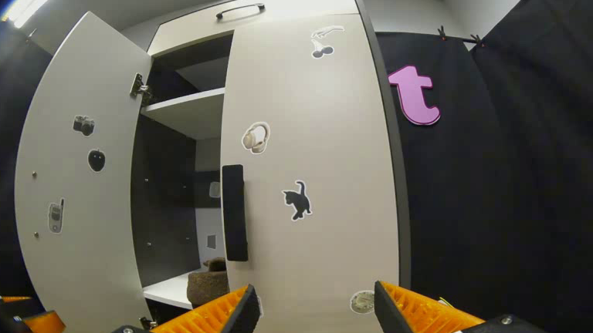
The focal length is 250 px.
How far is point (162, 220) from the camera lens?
536mm

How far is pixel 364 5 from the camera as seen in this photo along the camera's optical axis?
0.396 m

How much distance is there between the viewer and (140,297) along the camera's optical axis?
0.378 m

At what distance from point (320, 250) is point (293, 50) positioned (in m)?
0.377

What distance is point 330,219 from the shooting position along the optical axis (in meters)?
0.324

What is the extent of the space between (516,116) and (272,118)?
35.19 inches

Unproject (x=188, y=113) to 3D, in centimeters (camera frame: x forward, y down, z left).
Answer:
(52.6, -14.1, 25.6)

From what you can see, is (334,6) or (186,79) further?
(186,79)

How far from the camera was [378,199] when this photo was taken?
31.6 cm

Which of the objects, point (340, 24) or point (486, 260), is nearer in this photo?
point (340, 24)

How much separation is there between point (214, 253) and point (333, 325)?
0.534 m

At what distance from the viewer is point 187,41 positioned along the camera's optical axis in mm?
465

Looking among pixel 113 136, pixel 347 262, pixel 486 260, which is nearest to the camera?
pixel 347 262

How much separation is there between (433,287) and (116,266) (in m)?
0.950

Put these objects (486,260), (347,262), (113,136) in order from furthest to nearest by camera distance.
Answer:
(486,260) > (113,136) > (347,262)

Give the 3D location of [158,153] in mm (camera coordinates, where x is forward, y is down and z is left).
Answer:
(544, -37, 345)

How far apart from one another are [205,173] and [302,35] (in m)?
0.556

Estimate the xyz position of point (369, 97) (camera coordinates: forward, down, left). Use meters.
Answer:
(0.347, -0.119, -0.109)

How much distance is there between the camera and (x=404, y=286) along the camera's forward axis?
0.282 meters

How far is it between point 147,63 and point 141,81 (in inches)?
2.34

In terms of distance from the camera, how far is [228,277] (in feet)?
1.098

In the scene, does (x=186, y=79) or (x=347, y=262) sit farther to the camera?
(x=186, y=79)

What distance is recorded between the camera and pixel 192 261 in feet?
2.117
